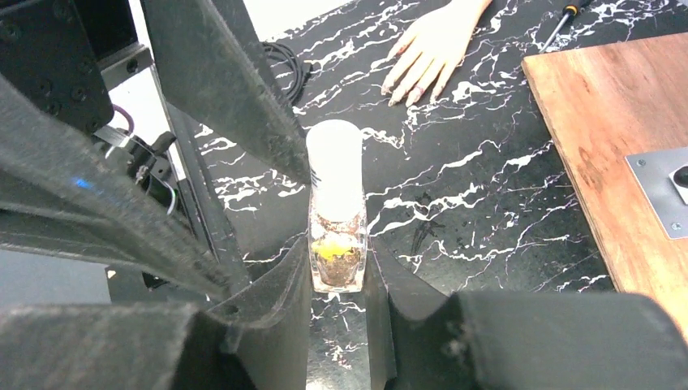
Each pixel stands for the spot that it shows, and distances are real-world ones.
<question>Distance between point <549, 89> and point <66, 21> please</question>
<answer>Roughly 490 mm</answer>
<question>Which is farther out, point <637, 80> or point <208, 36>?</question>
<answer>Point <637, 80></answer>
<question>Point <122, 262> is how far from point <637, 80>?</question>
<answer>Roughly 566 mm</answer>
<question>How far does the camera sit from point <549, 89>?</question>
<answer>Roughly 443 mm</answer>
<question>distance from camera to point <66, 21>?</question>
<answer>Roughly 106 mm</answer>
